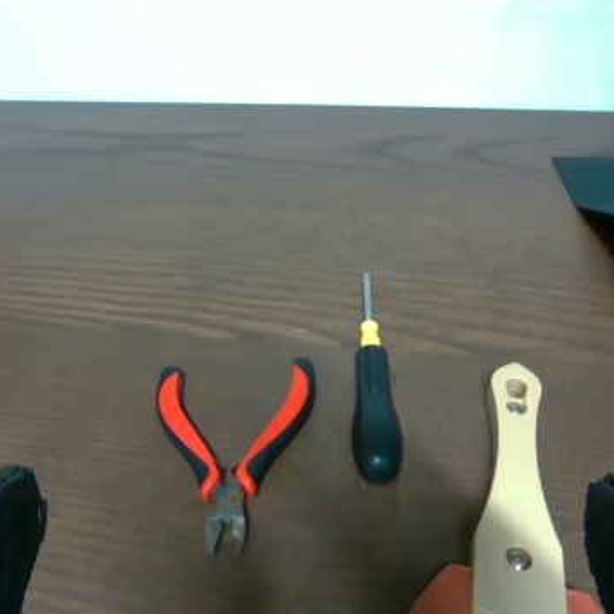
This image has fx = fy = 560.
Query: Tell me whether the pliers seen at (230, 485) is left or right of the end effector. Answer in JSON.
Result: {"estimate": "left"}
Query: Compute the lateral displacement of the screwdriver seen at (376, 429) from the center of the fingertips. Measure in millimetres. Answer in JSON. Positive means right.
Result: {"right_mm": 28}
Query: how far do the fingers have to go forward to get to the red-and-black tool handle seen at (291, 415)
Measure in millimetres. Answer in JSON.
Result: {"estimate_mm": 159}
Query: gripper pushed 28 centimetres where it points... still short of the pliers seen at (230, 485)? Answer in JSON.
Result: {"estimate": false}
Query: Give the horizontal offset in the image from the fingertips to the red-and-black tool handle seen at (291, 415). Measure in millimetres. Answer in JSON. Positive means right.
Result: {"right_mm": -12}
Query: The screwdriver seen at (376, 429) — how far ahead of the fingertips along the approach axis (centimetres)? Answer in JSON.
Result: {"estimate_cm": 14.1}
